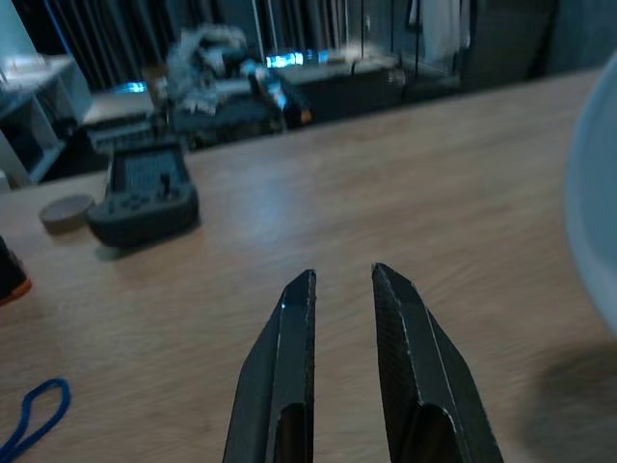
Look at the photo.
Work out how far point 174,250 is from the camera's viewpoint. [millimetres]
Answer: 324 mm
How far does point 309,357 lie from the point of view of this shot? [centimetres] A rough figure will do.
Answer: 7 cm
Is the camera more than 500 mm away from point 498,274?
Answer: No
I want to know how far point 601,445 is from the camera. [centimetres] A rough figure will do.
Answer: 17 cm
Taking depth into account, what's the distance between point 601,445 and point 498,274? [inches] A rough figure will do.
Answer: 4 in
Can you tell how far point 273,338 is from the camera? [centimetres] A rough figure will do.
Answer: 8 cm
